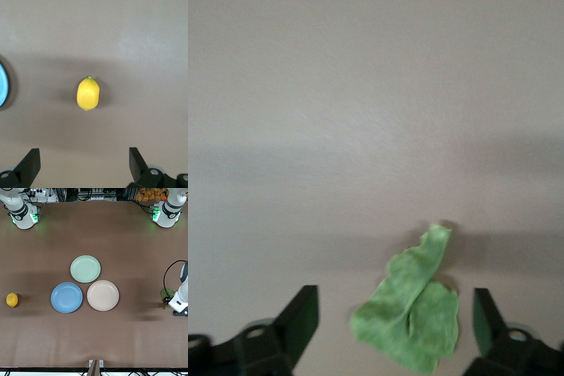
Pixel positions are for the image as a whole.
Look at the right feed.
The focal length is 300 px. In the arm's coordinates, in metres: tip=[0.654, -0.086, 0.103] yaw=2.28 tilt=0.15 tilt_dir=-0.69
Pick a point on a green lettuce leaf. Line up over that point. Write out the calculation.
Green lettuce leaf: at (411, 312)
Where the gripper would land: (420, 249)
Error right in the image ≈ -0.011 m
Error up in the image ≈ -0.060 m
Image right, in the arm's axes = (cos(yaw), sin(yaw)) = (cos(2.28), sin(2.28)) = (-0.651, 0.759)
Image up, in the arm's axes = (-sin(yaw), cos(yaw)) = (-0.759, -0.651)
Move = error right × image right + error up × image up = -0.011 × (-0.651, 0.759) + (-0.060) × (-0.759, -0.651) = (0.053, 0.031) m
Goal = tip + move = (0.654, -0.086) + (0.053, 0.031) = (0.707, -0.055) m
Distance to move = √(0.053² + 0.031²) = 0.061 m
Lined up before the move (within 0.02 m)? 0.061 ≥ 0.02, so no
